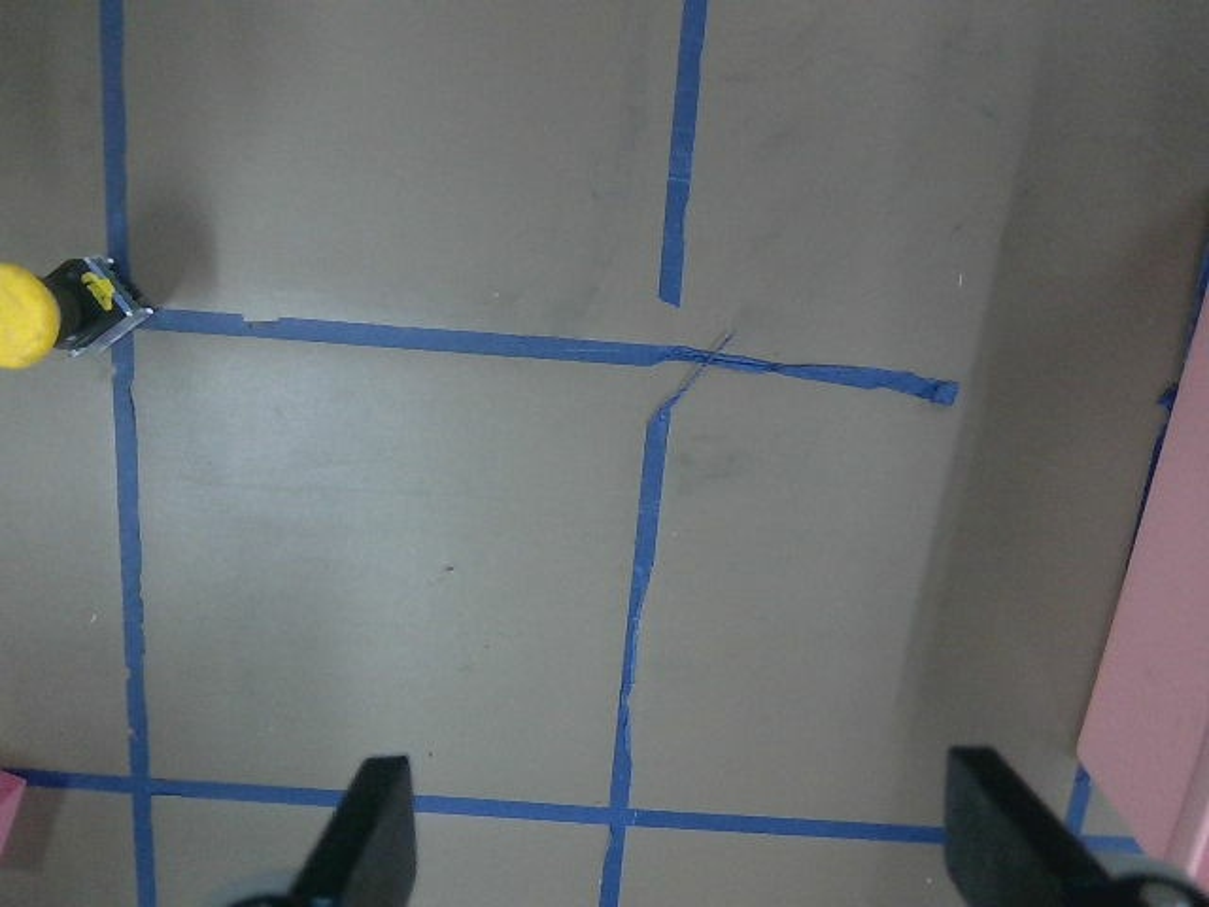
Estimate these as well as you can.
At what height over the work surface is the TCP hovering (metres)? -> The drop is 0.25 metres.
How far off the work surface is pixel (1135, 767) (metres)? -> Its height is 0.05 metres.
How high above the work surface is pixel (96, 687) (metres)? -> It's 0.00 metres up.
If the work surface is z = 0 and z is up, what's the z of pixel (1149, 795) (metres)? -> It's 0.06 metres up.
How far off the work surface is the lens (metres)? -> The camera is at 0.40 metres.
